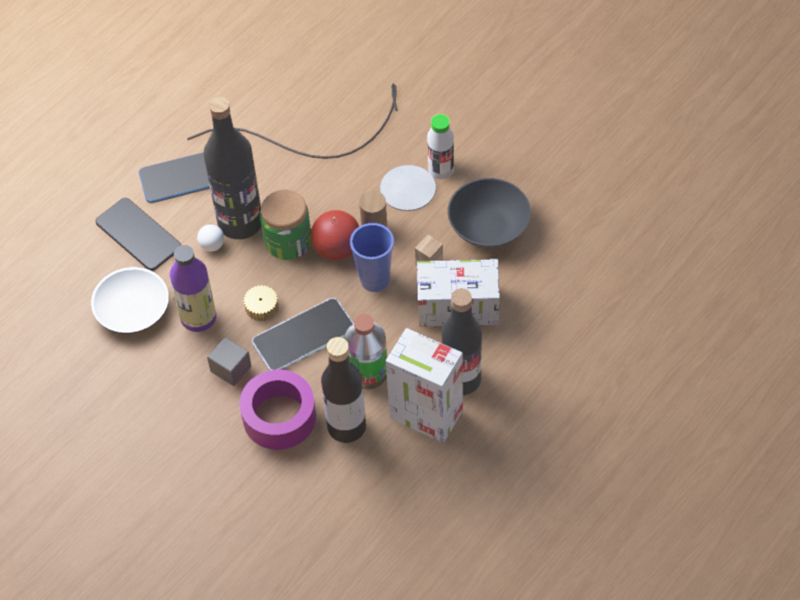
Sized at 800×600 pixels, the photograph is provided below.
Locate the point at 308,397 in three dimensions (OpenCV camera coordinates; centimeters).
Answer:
(-13.8, 14.7, 276.4)

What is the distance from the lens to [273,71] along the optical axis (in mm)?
3179

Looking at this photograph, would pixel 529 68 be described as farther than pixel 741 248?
Yes

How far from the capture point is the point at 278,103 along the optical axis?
313.9 cm

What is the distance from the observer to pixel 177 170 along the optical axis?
305.7cm

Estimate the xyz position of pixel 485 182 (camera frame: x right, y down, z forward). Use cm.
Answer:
(14.0, -19.2, 298.8)

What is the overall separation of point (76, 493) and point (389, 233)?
62.1 centimetres

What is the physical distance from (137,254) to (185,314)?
0.174 meters

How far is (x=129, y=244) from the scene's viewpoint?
2.977 m

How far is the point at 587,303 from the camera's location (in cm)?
289.7

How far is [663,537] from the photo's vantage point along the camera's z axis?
2.672 meters

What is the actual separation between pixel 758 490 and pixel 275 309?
2.620 ft

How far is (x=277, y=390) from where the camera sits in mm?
2808

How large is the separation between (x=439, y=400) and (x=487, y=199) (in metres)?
0.465

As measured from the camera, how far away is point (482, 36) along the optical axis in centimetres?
320.7

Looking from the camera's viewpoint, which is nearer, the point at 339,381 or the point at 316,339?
the point at 339,381

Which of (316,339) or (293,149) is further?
(293,149)

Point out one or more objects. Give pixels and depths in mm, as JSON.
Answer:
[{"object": "ball", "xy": [210, 238], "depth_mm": 2942}, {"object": "box", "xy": [425, 385], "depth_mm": 2649}]
